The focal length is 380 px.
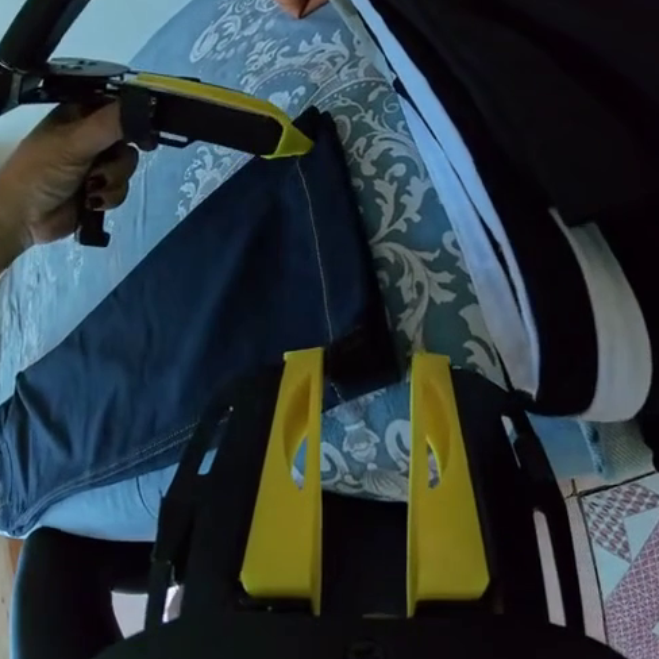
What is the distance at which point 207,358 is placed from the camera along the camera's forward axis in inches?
19.36

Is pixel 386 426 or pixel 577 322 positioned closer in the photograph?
pixel 577 322

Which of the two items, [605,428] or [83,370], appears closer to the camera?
[605,428]

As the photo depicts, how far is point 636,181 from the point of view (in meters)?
0.101

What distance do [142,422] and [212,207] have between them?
1.139 feet

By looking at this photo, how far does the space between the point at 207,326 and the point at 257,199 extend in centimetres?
18.2

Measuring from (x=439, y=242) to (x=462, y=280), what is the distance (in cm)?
4.7

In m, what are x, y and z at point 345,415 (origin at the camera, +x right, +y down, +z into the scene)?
(0.014, 0.082, 0.361)

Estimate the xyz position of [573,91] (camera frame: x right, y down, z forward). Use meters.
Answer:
(0.097, -0.102, 0.121)

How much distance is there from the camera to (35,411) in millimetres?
935

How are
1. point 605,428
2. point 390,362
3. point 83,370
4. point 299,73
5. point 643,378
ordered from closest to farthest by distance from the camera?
1. point 643,378
2. point 605,428
3. point 390,362
4. point 299,73
5. point 83,370

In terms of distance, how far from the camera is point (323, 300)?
39.4 cm

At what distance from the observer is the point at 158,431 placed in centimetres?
51.5

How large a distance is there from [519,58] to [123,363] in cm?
70.4

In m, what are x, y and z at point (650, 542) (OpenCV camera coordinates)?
(0.950, 0.617, 0.756)

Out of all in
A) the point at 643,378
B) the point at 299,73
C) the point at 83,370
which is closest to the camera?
the point at 643,378

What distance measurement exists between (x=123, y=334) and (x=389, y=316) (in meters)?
0.532

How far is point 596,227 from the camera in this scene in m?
0.124

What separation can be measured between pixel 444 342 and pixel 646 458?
19.2 cm

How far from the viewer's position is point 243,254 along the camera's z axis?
0.492 meters

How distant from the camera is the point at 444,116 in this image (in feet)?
0.570

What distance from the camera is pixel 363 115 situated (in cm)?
45.3

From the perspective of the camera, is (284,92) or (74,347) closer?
(284,92)
